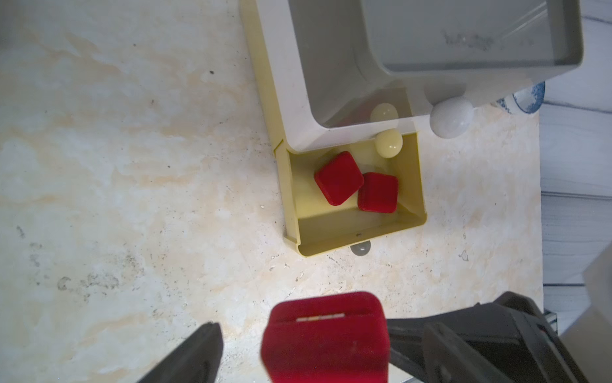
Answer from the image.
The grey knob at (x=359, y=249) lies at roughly 0.313 m from the camera.
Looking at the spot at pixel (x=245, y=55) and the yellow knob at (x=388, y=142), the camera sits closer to the yellow knob at (x=388, y=142).
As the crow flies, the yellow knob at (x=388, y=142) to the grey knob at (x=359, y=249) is 0.155 m.
